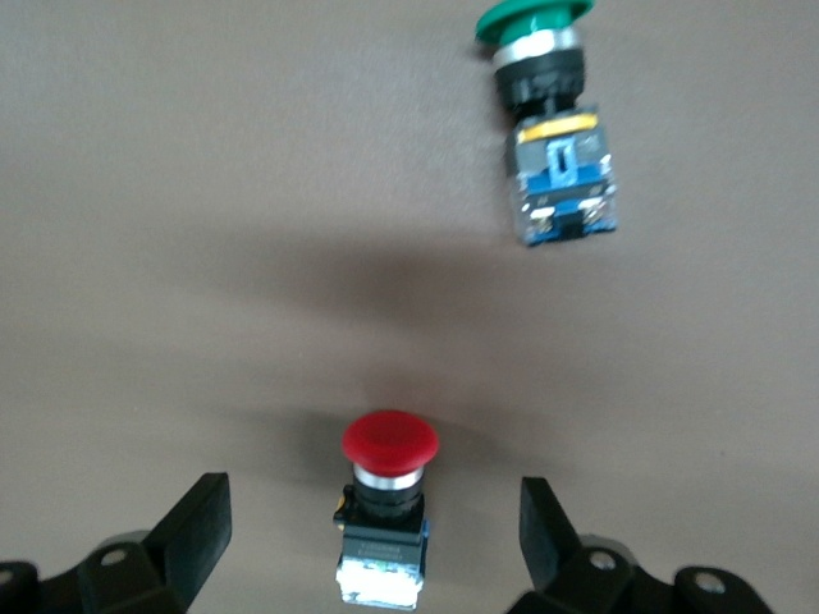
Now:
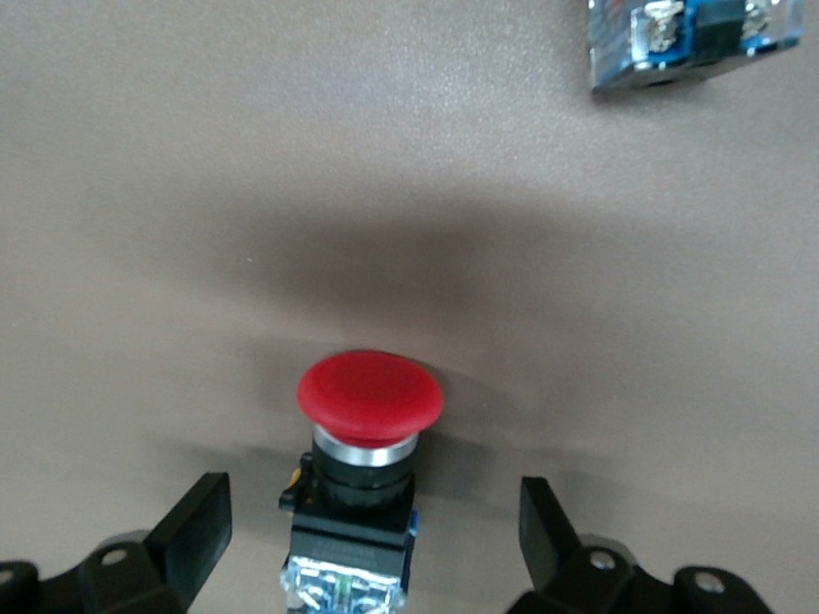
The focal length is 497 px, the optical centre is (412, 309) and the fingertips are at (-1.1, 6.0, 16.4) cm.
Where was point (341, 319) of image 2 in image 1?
[364, 390]
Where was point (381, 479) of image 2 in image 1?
[401, 498]
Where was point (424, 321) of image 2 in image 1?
[422, 387]
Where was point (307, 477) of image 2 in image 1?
[350, 501]
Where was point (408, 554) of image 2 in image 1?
[424, 549]
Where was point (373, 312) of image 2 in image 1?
[386, 384]
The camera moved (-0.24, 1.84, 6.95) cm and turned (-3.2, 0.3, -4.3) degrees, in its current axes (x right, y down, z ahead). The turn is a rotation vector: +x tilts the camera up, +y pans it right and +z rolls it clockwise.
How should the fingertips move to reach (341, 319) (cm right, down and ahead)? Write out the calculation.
In image 1: (364, 390)
Lens distortion: small
Corrected for the turn = (364, 390) rotated by (3.2, -0.3, 4.3) degrees = (357, 358)
Disparity in y = 358 - 319 = 39 px
Pixels from centre = 358 - 309 = 49 px
Depth = (focal length * move down - pixels from centre * move ahead) / disparity = (497 * 1.84 - 49 * 6.95) / 39 = (914.48 - 340.55) / 39 = 573.93 / 39 = 14.7 cm
Right of the camera = (x - centre x) * depth / focal length = (341 - 412) * 14.7 / 497 = -2.1 cm
Down from the camera = (y - centre y) * depth / focal length = (319 - 309) * 14.7 / 497 = 0.3 cm
Offset = (right, down, depth) - fingertips = (-2.1, 0.3, 14.7) - (-1.1, 6.0, 16.4) = (-1.0, -5.7, -1.7) cm
Would closing now pinch that exact spot? no
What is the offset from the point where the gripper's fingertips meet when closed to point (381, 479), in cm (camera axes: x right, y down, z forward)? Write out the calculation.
In image 1: (401, 498)
Lens distortion: small
Corrected for the turn = (401, 498) rotated by (3.2, -0.3, 4.3) degrees = (386, 466)
Disparity in y = 466 - 479 = -13 px
Pixels from centre = 466 - 309 = 157 px
Depth = (focal length * move down - pixels from centre * move ahead) / disparity = (497 * 1.84 - 157 * 6.95) / (-13) = (914.48 - 1091.15) / (-13) = -176.67 / (-13) = 13.6 cm
Right of the camera = (x - centre x) * depth / focal length = (381 - 412) * 13.6 / 497 = -0.8 cm
Down from the camera = (y - centre y) * depth / focal length = (479 - 309) * 13.6 / 497 = 4.7 cm
Offset = (right, down, depth) - fingertips = (-0.8, 4.7, 13.6) - (-1.1, 6.0, 16.4) = (0.3, -1.3, -2.8) cm
Would closing now pinch that exact spot? maybe
